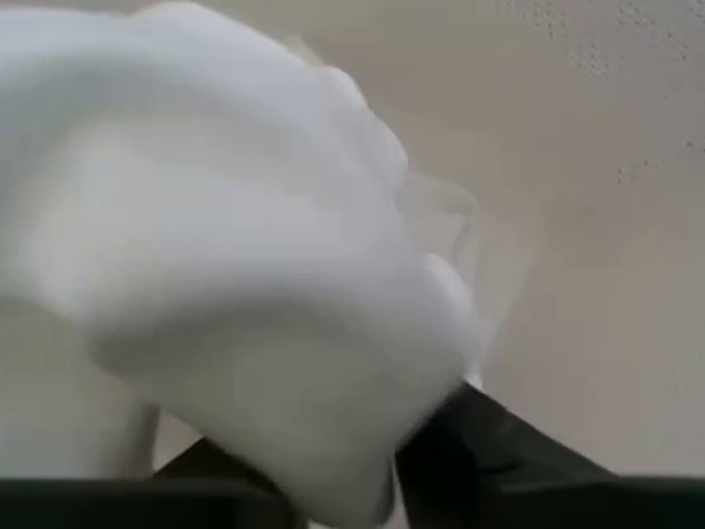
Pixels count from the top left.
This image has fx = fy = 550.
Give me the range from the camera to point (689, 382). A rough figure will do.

19 centimetres

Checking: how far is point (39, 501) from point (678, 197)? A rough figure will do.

27 centimetres

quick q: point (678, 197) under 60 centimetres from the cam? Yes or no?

Yes

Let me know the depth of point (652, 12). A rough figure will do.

21 centimetres

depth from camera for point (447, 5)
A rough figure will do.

25 centimetres

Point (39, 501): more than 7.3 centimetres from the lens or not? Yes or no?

No

